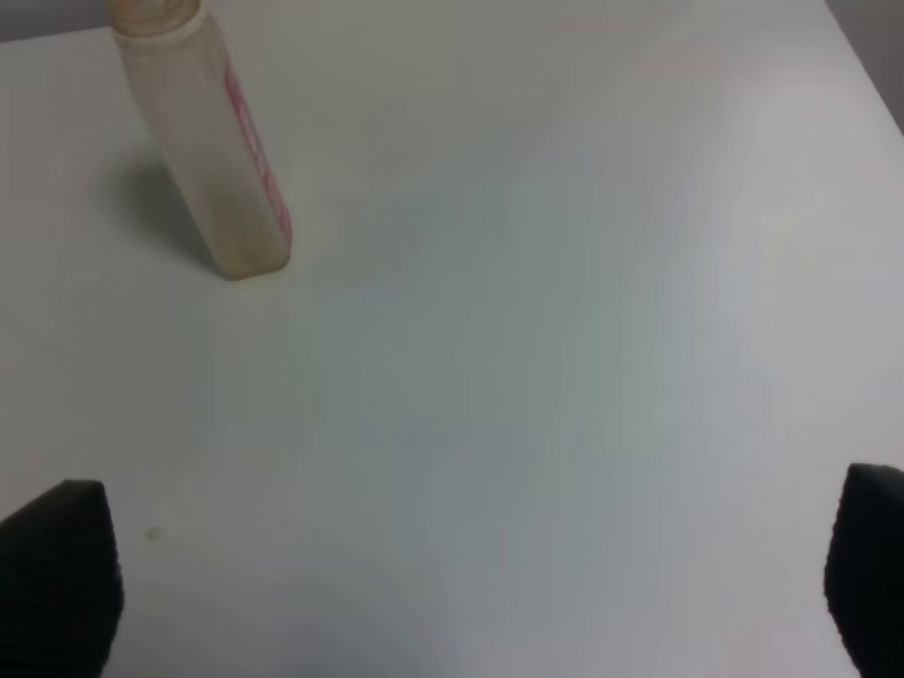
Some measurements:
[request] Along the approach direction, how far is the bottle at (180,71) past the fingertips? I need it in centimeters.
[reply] 24.8 cm ahead.
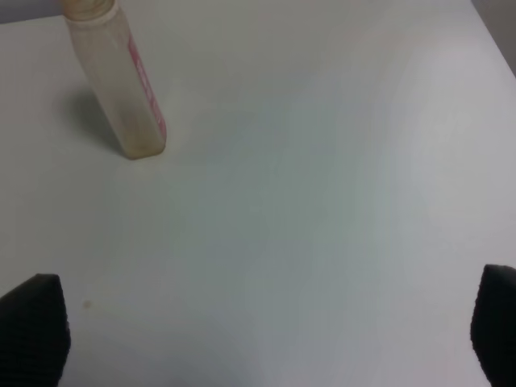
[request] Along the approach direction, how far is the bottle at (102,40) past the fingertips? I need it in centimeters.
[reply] 24.8 cm ahead.
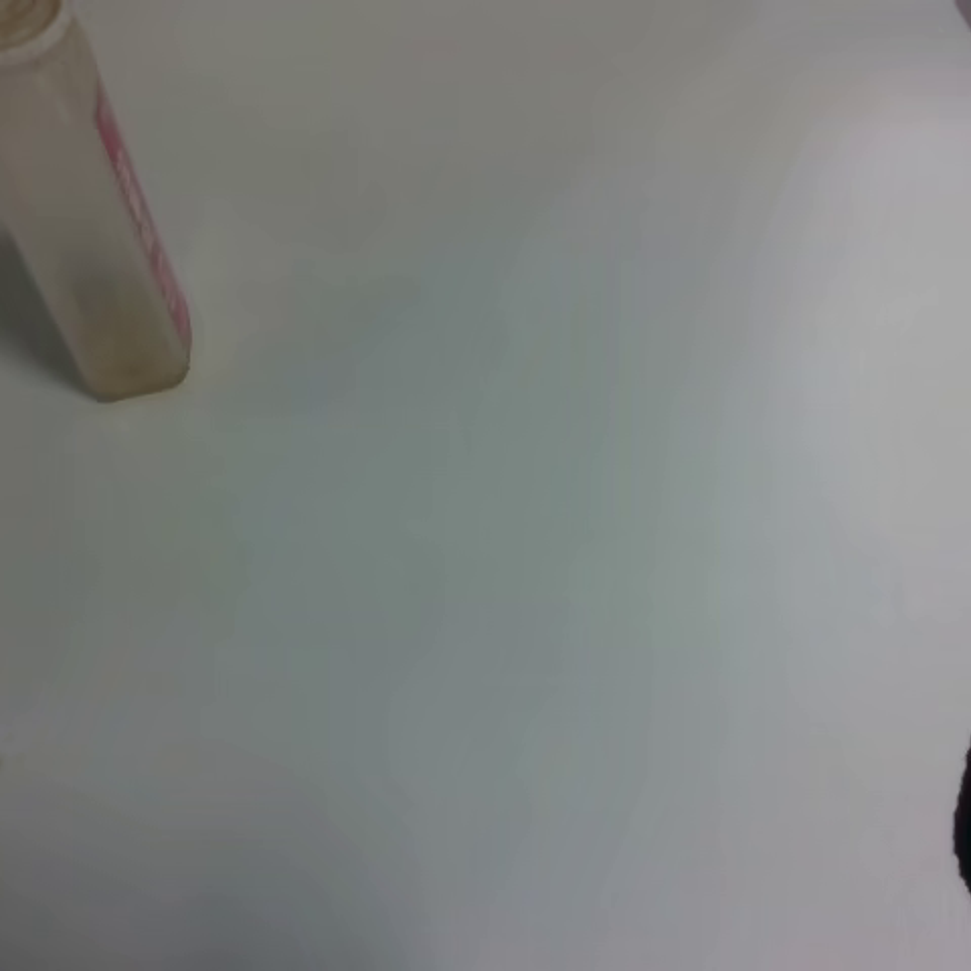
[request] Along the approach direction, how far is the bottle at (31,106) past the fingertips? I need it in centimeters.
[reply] 24.8 cm ahead.
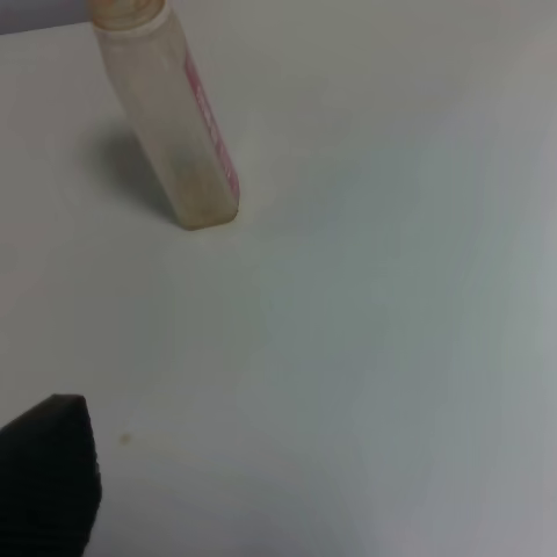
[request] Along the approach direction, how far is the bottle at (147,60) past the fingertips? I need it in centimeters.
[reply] 24.8 cm ahead.
